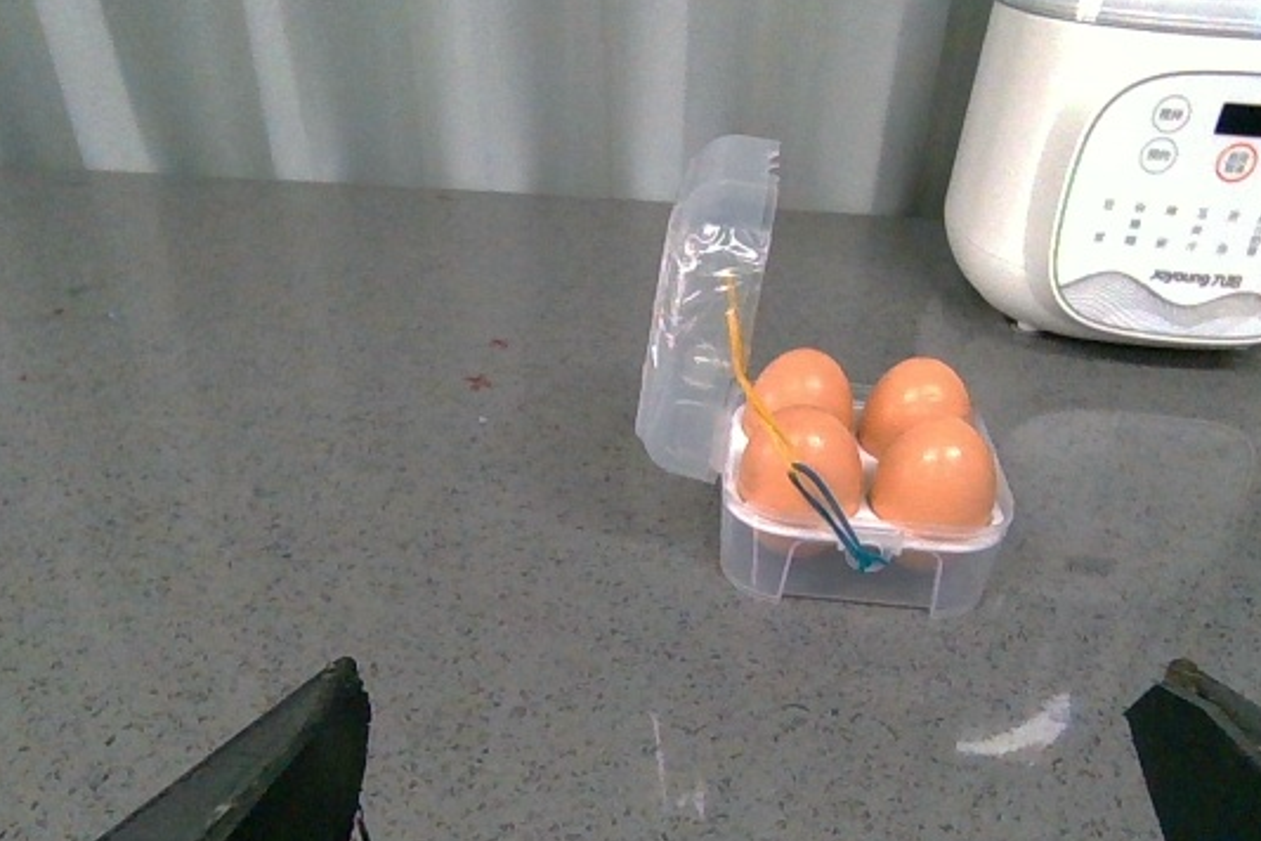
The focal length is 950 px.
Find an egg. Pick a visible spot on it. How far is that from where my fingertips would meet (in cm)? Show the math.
Where the fingertips would meet: at (749, 694), depth ≈ 10.2 cm
Egg: at (917, 388), depth ≈ 34.9 cm
Forward = object depth − fingertip depth = 34.9 − 10.2 = 24.7 cm
Right of the fingertips ≈ 8.4 cm
Down from the fingertips ≈ -6.1 cm
Distance = √(forward² + right² + down²) = √(24.7² + 8.4² + (-6.1)²) = 26.8 cm
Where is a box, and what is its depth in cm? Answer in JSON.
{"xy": [693, 440], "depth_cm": 33.0}
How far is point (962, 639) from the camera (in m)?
0.320
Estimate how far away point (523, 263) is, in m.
0.616
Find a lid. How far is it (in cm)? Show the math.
Location: (697, 251)
Edges: (671, 471), (738, 135)
Size in pixels = √((738 − 671)² + (471 − 135)²) = 343 px
Actual size ≈ 11.9 cm
Distance = focal length × actual size / size in pixels = 950 × 11.9 / 343 = 33.0 cm
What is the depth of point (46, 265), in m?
0.570
